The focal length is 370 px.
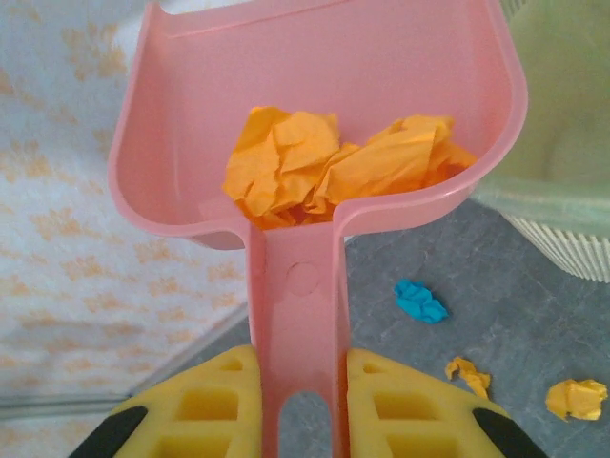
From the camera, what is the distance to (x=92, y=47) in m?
0.308

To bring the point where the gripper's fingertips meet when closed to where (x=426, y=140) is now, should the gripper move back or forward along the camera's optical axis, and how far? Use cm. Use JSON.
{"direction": "forward", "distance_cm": 2.8}

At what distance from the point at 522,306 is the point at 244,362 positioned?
42.5 centimetres

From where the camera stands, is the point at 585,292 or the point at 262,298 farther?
the point at 585,292

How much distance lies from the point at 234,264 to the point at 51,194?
0.278m

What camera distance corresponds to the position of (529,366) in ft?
1.296

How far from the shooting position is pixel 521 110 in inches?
3.90

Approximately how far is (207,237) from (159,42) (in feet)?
0.369

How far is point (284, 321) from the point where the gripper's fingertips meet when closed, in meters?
0.013

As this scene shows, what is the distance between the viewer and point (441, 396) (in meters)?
0.067

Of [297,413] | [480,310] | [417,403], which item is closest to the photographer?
[417,403]

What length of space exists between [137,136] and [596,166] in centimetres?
44.8

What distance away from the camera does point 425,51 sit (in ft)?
0.489

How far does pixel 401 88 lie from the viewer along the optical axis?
0.148m

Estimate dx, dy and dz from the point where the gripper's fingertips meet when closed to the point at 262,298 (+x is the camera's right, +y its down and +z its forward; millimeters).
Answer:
(-13, -15, 9)

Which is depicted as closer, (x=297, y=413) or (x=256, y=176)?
(x=256, y=176)

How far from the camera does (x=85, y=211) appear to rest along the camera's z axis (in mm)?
433

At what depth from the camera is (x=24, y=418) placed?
72.3cm

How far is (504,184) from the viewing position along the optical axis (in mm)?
174

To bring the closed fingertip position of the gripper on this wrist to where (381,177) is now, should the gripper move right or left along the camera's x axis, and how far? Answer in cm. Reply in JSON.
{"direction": "right", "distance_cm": 2.4}

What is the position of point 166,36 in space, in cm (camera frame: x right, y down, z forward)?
(-6.8, -9.0, 17.5)

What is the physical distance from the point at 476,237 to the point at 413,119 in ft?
1.275

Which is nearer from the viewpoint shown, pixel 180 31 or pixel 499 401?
pixel 180 31

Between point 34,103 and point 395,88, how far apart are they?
334 millimetres

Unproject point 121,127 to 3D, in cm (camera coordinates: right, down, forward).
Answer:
(-7.0, -3.7, 13.9)

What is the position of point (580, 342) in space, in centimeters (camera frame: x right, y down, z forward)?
(27.6, 11.8, 37.5)

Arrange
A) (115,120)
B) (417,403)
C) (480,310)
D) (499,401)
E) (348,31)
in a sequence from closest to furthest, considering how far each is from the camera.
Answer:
(417,403) → (348,31) → (115,120) → (499,401) → (480,310)
